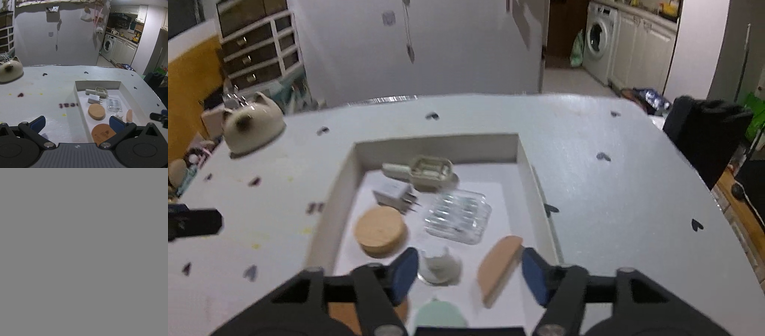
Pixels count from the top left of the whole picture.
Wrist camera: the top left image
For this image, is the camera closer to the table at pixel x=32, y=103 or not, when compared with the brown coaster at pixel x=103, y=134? Nope
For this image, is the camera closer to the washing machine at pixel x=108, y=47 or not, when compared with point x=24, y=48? Nope
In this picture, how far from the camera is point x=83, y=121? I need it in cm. 31.3 centimetres
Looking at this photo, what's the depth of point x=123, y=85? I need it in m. 0.492 metres
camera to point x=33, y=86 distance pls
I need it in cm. 42.3 centimetres
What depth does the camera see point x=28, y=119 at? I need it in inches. 11.2 inches
